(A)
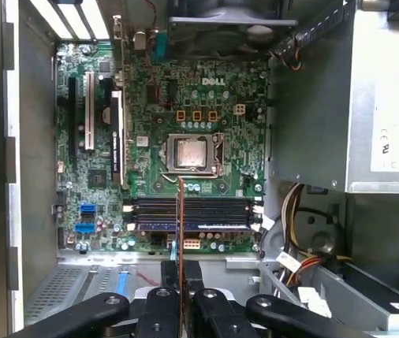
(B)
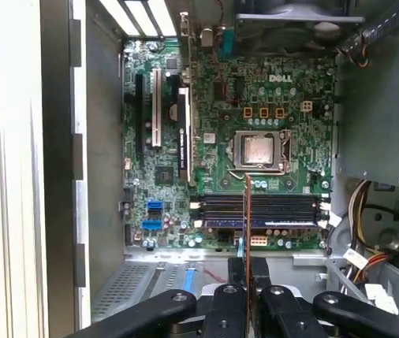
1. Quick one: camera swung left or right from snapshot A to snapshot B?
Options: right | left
left
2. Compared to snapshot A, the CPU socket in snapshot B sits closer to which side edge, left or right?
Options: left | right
right
